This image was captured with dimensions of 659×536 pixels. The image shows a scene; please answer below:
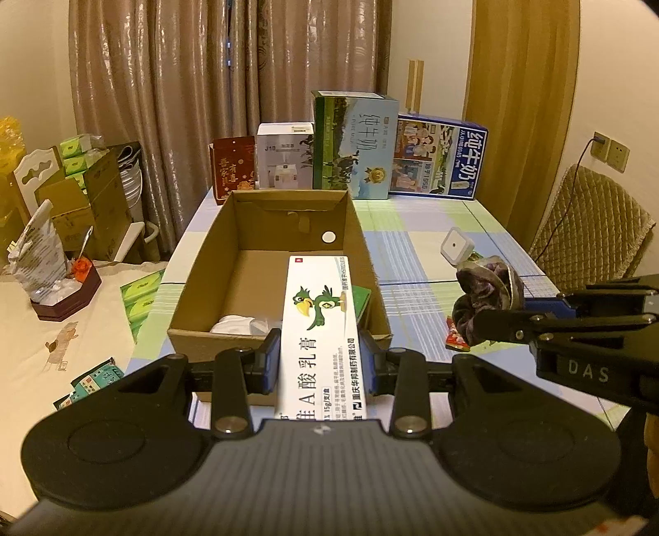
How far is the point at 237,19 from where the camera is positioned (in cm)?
113.6

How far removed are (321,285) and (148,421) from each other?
0.410ft

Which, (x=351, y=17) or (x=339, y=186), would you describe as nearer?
(x=339, y=186)

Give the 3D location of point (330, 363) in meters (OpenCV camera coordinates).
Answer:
(0.004, 0.046, 0.132)

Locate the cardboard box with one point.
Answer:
(283, 262)

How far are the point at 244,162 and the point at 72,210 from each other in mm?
778

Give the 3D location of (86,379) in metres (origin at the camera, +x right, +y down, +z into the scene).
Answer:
(-0.590, 0.298, 0.557)

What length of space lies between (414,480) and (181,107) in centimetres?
180.5

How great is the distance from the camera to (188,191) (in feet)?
5.518

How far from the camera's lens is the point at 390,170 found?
771mm

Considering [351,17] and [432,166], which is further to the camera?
[351,17]

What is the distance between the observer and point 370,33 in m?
1.270

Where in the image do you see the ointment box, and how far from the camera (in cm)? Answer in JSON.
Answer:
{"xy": [319, 330], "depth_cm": 14.7}

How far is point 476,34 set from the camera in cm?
63.8

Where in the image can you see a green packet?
(361, 298)

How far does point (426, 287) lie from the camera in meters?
0.538

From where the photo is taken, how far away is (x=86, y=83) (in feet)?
3.916

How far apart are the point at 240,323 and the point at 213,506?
369 millimetres

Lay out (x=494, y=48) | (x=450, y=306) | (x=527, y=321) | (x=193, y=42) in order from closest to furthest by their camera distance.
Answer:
1. (x=527, y=321)
2. (x=450, y=306)
3. (x=494, y=48)
4. (x=193, y=42)

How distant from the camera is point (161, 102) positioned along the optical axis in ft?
4.393
